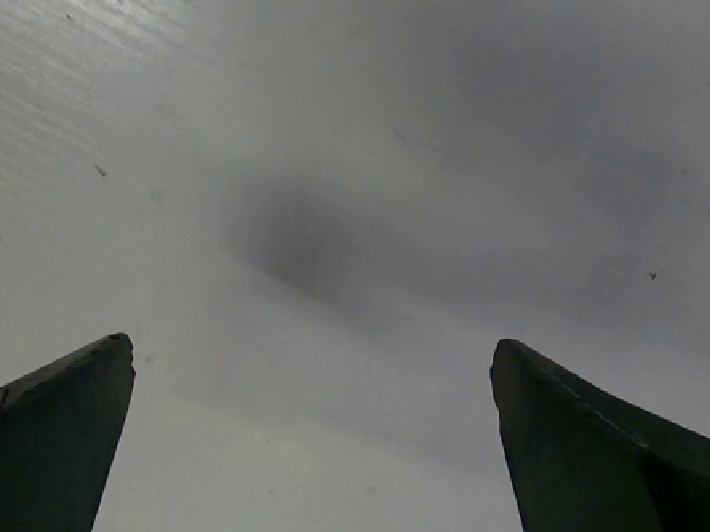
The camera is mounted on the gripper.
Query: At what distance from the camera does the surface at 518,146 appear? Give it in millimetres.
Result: 169 mm
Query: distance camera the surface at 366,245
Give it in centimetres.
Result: 18.6 cm
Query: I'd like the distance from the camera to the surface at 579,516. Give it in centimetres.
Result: 9.6 cm
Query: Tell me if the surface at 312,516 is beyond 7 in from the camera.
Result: yes
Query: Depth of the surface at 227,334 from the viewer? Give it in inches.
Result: 8.0 in
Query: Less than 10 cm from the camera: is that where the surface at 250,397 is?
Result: no
